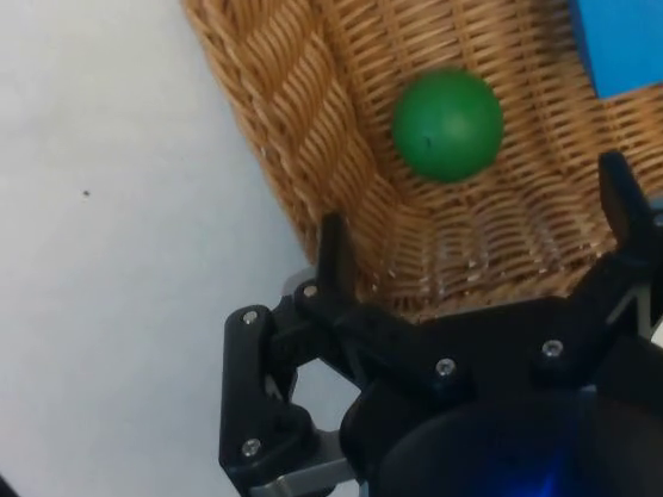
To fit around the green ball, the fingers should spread 3.9 centimeters.
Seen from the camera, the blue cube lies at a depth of 23.4 centimeters.
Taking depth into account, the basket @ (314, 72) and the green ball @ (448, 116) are 6.4 centimeters apart.
